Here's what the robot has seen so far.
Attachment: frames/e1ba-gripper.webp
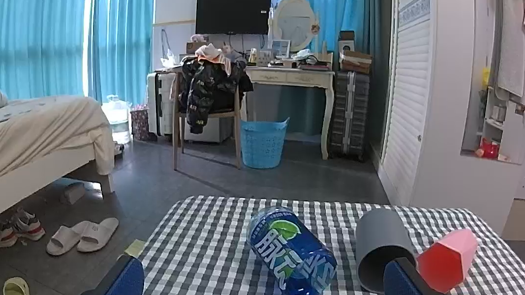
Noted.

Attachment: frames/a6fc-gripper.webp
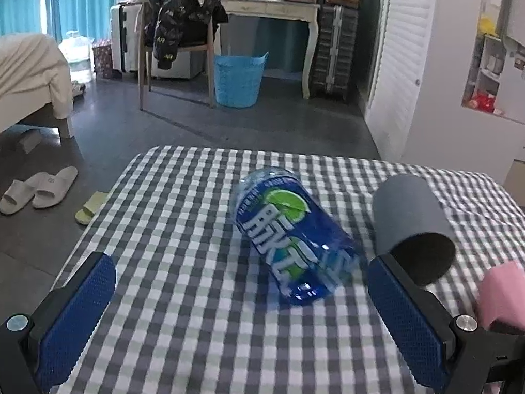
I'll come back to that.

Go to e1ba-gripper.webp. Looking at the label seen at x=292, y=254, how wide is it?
Approx. 5.9 cm
